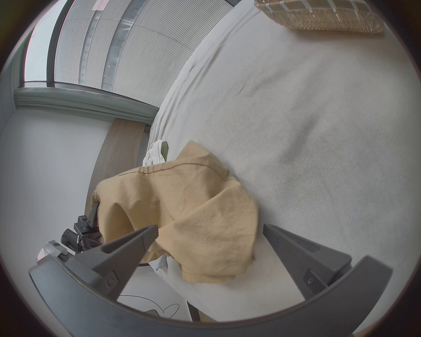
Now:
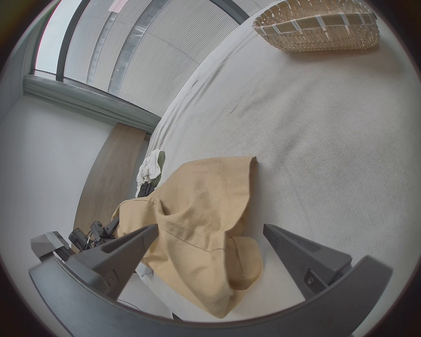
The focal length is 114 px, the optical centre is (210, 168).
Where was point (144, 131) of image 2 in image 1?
[143, 124]
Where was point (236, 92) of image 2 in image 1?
[242, 71]
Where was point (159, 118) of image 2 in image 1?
[157, 108]
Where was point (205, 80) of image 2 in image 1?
[203, 64]
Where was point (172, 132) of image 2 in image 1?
[173, 121]
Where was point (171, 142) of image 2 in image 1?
[173, 131]
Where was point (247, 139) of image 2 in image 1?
[261, 120]
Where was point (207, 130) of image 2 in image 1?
[213, 114]
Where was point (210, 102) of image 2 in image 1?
[212, 84]
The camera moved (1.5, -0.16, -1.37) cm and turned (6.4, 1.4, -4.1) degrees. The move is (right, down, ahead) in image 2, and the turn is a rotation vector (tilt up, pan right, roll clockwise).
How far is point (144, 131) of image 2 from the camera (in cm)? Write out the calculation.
In image 1: (143, 124)
Lens distortion: too large to triangulate
Depth: about 129.0 cm
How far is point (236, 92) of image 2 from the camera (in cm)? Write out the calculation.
In image 1: (242, 71)
Lens distortion: too large to triangulate
Depth: about 22.0 cm
